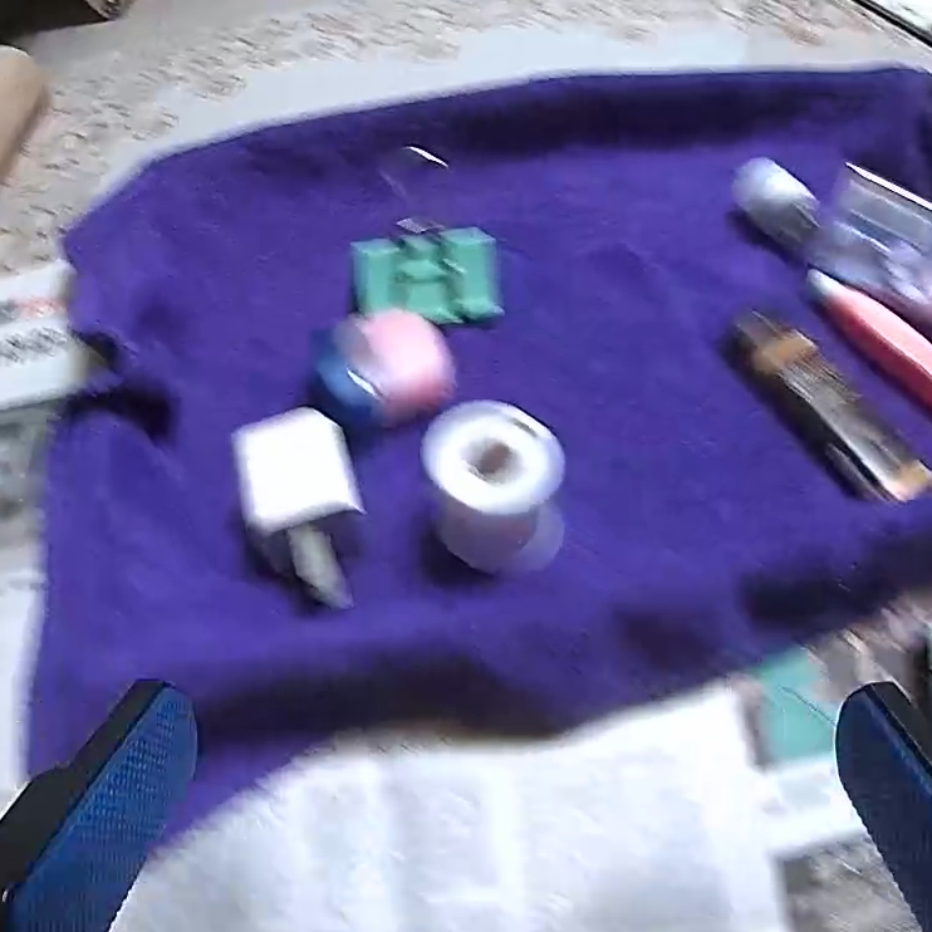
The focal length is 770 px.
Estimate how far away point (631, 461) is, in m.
0.213
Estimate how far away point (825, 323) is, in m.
0.242
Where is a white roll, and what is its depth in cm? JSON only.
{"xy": [490, 460], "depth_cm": 18.4}
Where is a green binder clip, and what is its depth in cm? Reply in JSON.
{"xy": [435, 273], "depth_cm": 23.6}
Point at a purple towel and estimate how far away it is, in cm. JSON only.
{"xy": [734, 584], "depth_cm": 15.9}
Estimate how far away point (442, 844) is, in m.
0.160
